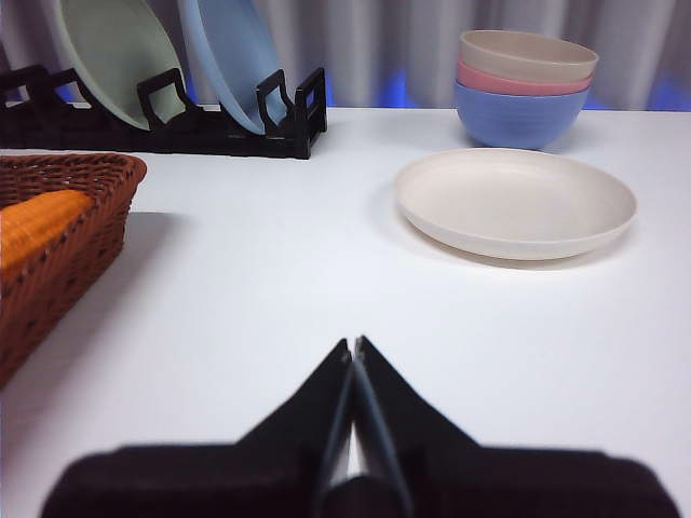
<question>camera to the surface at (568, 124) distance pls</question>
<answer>540 mm</answer>
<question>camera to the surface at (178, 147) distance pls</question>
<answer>596 mm</answer>
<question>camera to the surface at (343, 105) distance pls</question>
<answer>787 mm</answer>
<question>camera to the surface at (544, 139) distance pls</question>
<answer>542 mm</answer>
